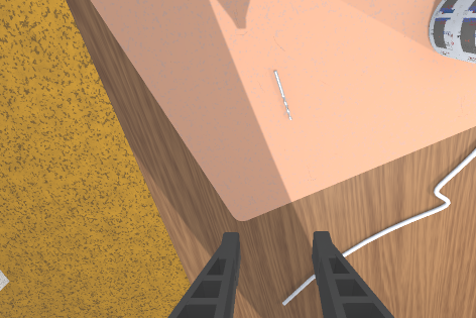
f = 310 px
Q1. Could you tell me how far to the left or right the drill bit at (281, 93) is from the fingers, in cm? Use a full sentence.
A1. For the fingers to line up with the drill bit at (281, 93), the hand should shift 1.3 cm right.

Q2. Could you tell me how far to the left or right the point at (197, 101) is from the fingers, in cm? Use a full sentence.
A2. For the fingers to line up with the point at (197, 101), the hand should shift 8.9 cm left.

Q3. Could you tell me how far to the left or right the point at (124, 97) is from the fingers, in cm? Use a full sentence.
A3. For the fingers to line up with the point at (124, 97), the hand should shift 17.8 cm left.

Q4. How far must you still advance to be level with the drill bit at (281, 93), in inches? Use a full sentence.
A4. The approach depth from the fingertips to the drill bit at (281, 93) is about 10.6 in.

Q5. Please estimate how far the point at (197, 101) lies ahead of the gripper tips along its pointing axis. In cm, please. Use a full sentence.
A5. Counting only the direction the gripper points, the point at (197, 101) is ahead of the jaw tips by 27.6 cm.

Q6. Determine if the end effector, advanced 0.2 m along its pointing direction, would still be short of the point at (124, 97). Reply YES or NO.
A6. YES

